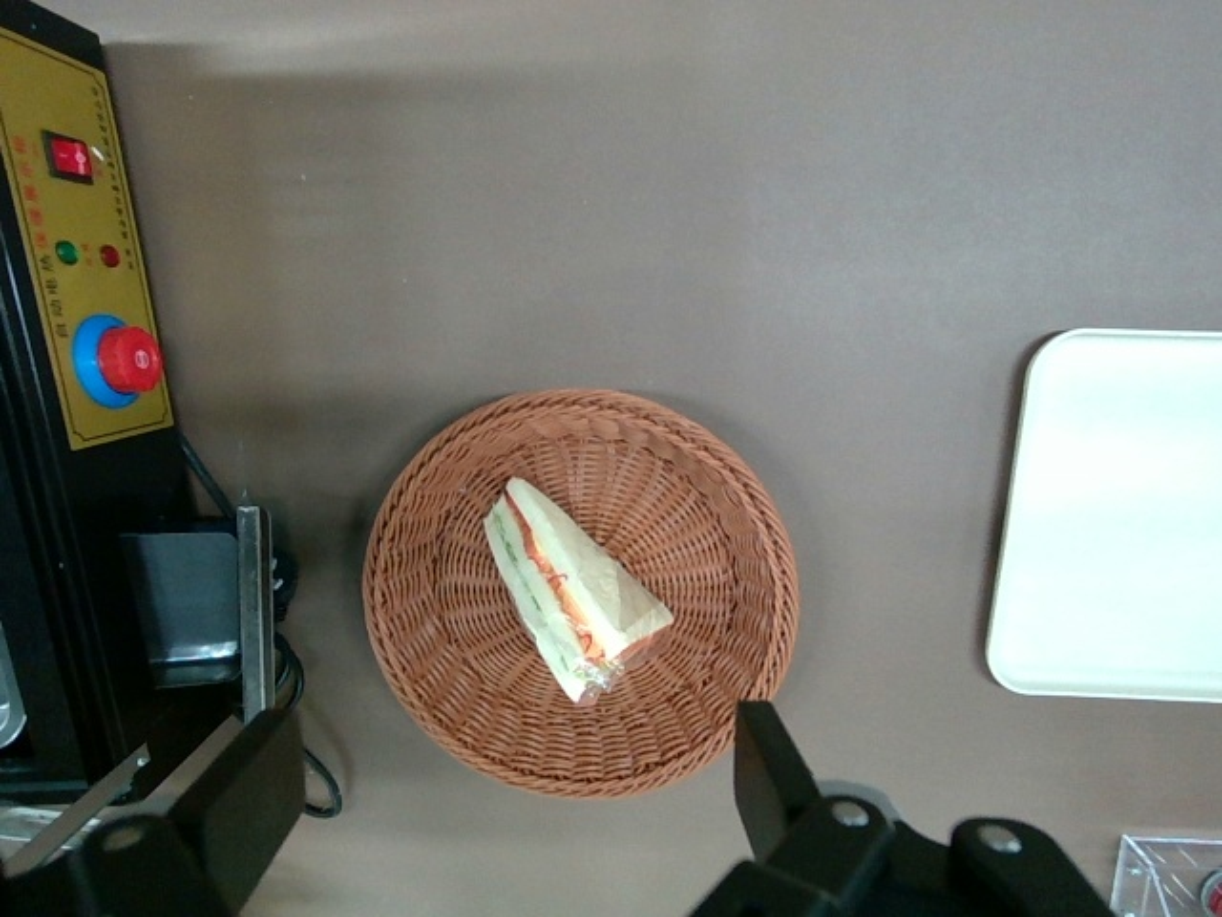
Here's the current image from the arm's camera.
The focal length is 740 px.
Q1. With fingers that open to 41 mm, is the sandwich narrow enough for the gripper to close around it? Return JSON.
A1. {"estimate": false}

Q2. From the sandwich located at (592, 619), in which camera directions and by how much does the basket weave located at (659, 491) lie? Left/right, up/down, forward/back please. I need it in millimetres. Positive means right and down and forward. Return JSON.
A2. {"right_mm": 44, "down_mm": -73, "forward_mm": 85}

